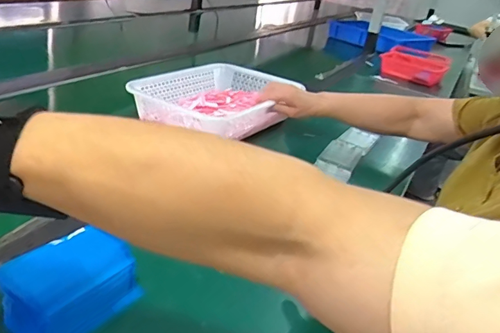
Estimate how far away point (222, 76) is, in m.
0.970
